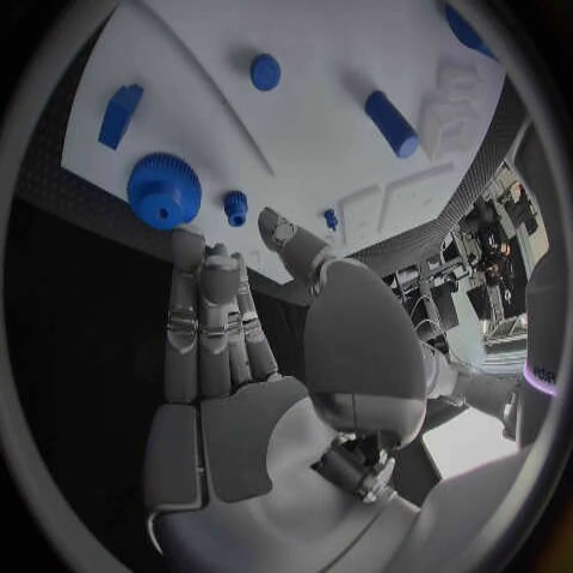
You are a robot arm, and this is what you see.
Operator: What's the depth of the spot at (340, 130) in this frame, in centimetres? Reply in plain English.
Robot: The spot at (340, 130) appears at a camera distance of 9.3 centimetres.
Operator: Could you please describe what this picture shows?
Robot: A grey robotic hand reaches toward a white surface with several blue parts on it, including toothed gears and a cylinder, seen through a round wide-angle view.
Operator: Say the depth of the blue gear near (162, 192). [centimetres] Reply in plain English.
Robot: The z-distance from the camera to the blue gear near (162, 192) is 8.5 centimetres.
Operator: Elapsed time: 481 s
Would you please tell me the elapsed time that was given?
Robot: The elapsed time is 481 s.
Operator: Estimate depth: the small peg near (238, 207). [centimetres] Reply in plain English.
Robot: The distance from the camera to the small peg near (238, 207) is 12.4 centimetres.
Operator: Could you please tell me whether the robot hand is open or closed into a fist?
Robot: The robot hand is open, with its fingers extended.
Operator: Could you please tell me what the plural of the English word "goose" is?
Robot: Geese
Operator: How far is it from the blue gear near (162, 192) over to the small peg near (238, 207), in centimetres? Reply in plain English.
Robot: A string stretched from the blue gear near (162, 192) to the small peg near (238, 207) would measure 6.0 centimetres.
